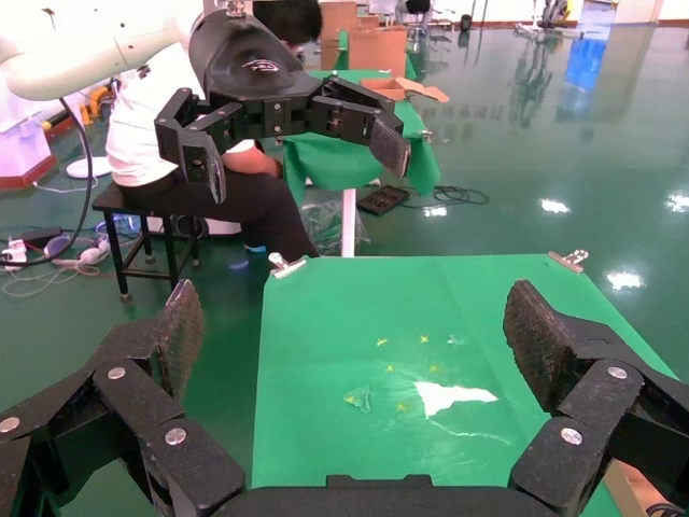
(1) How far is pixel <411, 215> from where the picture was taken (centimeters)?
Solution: 252.1 centimeters or so.
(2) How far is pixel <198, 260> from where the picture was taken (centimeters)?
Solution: 215.9 centimeters.
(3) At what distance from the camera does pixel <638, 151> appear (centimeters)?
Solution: I'd say 319.7 centimeters.
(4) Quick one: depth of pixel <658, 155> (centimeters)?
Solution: 315.1 centimeters, roughly.
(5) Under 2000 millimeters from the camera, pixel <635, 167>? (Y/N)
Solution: N.
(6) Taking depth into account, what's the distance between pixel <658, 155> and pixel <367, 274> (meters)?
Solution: Looks like 3.069 meters.
